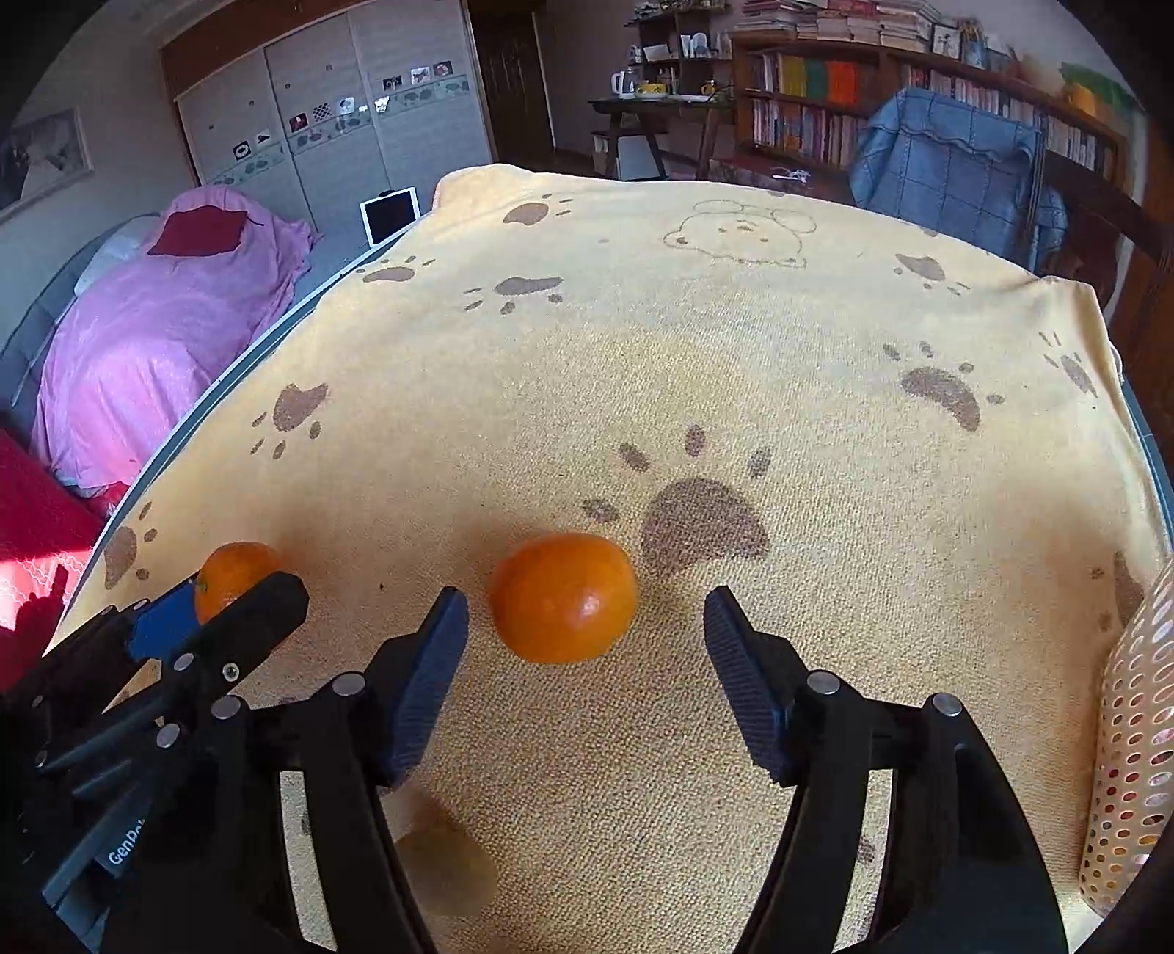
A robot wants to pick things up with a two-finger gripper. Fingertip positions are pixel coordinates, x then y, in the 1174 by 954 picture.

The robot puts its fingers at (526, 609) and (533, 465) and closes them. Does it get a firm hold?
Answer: No

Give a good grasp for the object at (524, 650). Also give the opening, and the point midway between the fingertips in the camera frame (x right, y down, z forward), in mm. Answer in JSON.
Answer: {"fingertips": [[553, 728], [581, 511]], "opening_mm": 71, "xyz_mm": [-4, 39, 131]}

